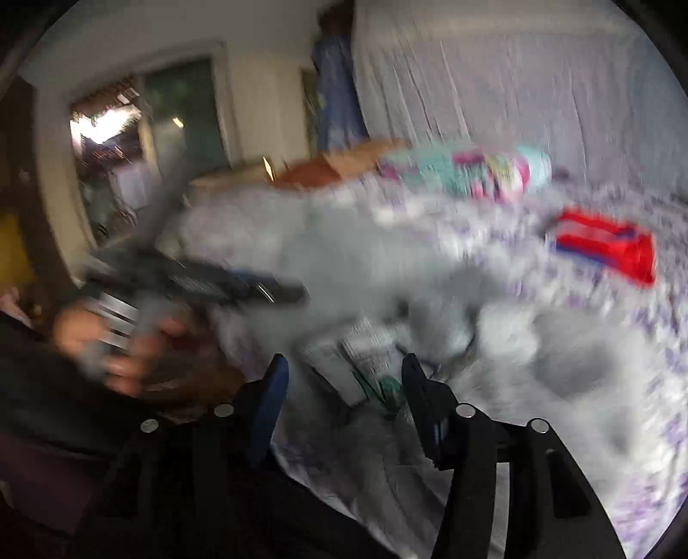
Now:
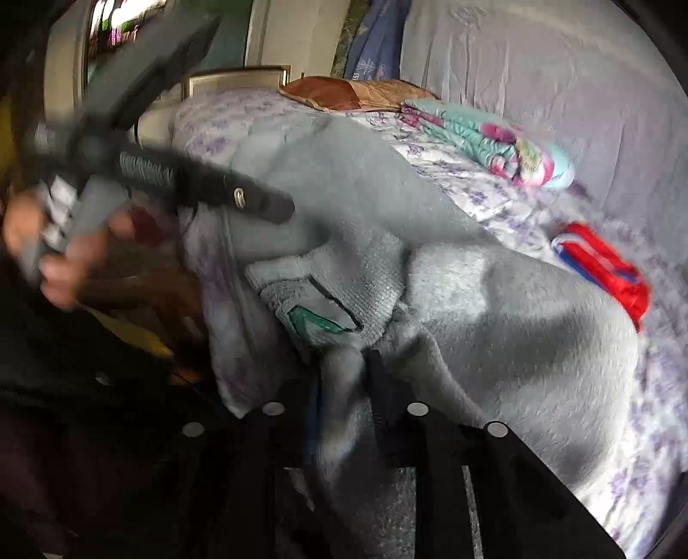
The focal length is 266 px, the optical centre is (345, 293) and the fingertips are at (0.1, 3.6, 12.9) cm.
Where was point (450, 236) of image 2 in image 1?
[438, 280]
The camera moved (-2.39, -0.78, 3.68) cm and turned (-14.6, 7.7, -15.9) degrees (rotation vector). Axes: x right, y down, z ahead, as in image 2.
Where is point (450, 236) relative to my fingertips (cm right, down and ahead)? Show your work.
In image 1: (438, 280)
Lens distortion: too large to triangulate
Depth: about 19.5 cm
Right of the camera: about 8.3 cm
Down from the camera: about -4.5 cm
From the fingertips = (right, down, depth) - fingertips = (8.3, -4.5, 19.5) - (0.1, 3.6, 12.9) = (8.2, -8.1, 6.6) cm
Would the fingertips close on that exact spot? no
